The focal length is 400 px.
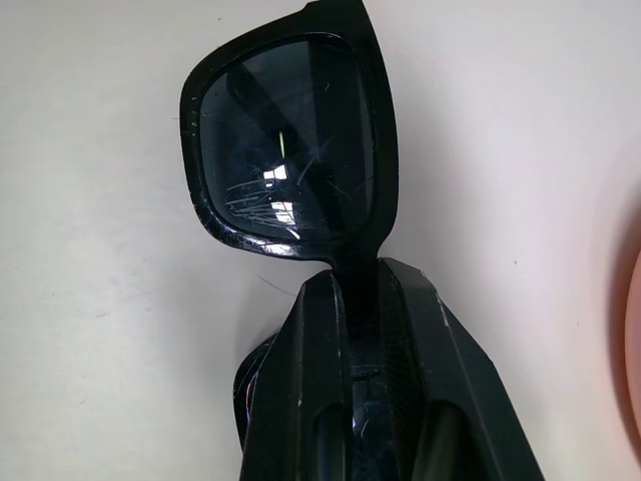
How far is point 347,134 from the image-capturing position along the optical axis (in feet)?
0.30

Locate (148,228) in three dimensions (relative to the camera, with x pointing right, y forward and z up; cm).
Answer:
(-4.6, 11.0, 0.3)

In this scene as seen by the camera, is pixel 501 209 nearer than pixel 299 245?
No

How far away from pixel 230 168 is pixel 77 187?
46 millimetres

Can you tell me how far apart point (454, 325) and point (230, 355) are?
2.60 inches

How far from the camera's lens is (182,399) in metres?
0.11

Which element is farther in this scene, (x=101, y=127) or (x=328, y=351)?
(x=101, y=127)

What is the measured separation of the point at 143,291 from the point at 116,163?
3.6 centimetres

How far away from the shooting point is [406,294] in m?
0.08

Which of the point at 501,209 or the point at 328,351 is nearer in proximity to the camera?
the point at 328,351

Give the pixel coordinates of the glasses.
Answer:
[291, 150]

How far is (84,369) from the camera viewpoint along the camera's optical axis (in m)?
0.11

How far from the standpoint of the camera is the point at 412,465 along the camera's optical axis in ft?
0.22

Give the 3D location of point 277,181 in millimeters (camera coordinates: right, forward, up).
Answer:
(-9, 94, 14)

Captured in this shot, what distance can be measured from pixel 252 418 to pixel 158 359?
6.1 cm

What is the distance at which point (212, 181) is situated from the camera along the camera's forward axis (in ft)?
0.32

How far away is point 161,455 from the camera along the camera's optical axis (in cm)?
11.1

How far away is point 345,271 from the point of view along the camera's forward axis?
3.77 inches
